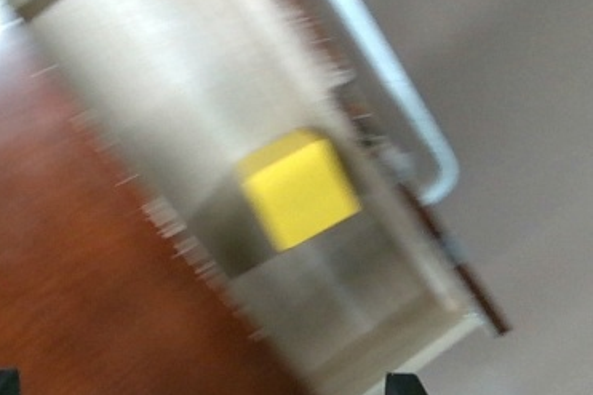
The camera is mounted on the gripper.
The side of the image the tray seen at [159, 51] must move toward to reach the block seen at [294, 191] is the right.
The vertical direction in the picture that takes the tray seen at [159, 51] to the block seen at [294, 191] is down.
